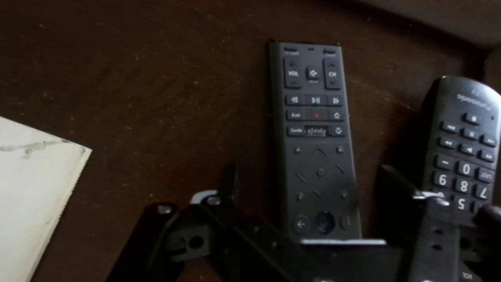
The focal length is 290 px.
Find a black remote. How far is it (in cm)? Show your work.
Position in the image: (316, 142)
Edge pixels: (276, 143), (350, 137)
Size in pixels = √((350 − 276)² + (143 − 137)²) = 74 px
Real size ≈ 4.4 cm
Depth = focal length × real size ÷ size in pixels = 290 × 4.4 ÷ 74 = 17.2 cm
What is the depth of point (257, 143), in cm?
17.8
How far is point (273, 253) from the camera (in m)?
0.082
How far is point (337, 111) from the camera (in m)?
0.168
